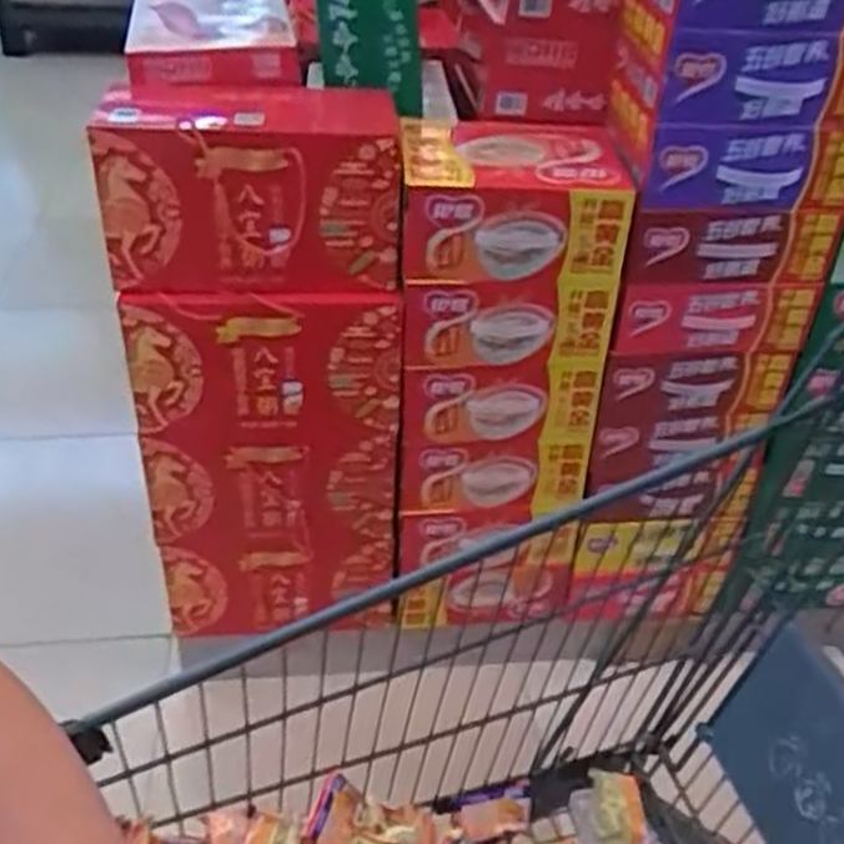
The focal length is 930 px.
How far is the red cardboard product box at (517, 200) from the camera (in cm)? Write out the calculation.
Endpoints: (404, 200), (634, 200)
Physical size ≈ 29.8 cm
Apparent size = 634 - 404 = 230 px
Depth = focal length * physical size / apparent size = 930 * 29.8 / 230 = 120.5 cm
